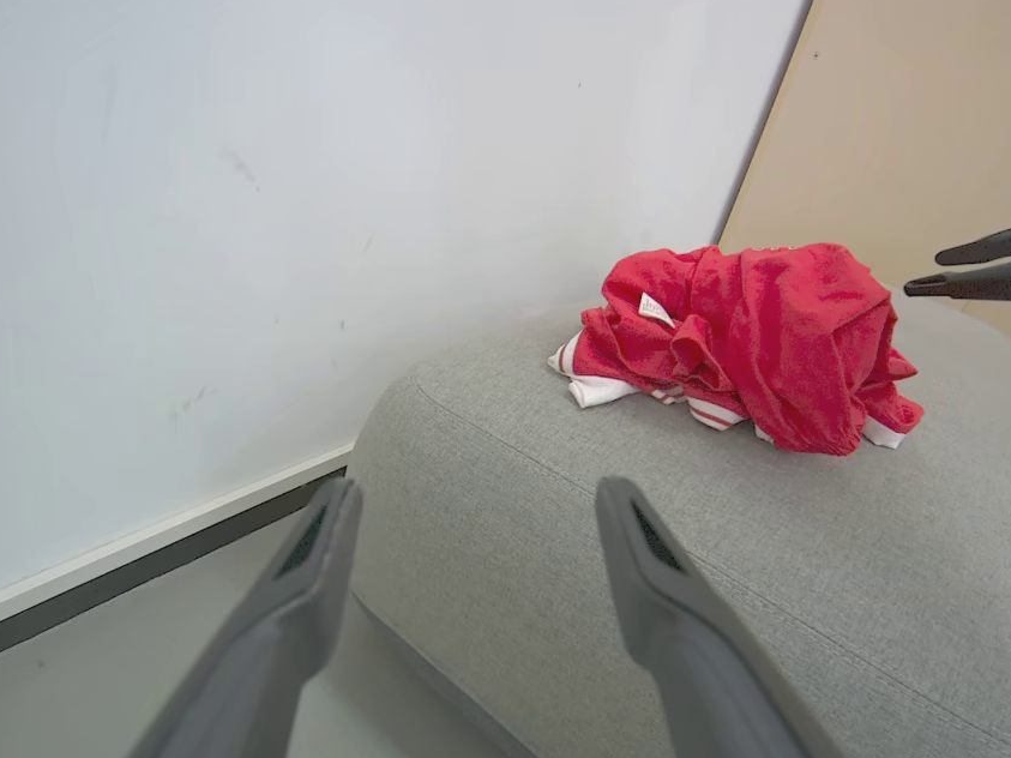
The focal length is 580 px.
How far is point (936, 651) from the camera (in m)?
0.312
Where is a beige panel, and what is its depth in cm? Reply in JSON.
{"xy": [956, 114], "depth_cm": 112.8}
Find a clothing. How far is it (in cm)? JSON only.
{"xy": [752, 342], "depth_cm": 39.1}
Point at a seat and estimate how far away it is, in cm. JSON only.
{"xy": [776, 594], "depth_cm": 34.1}
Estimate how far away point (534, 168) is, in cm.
84.9
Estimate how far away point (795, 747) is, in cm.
5.8
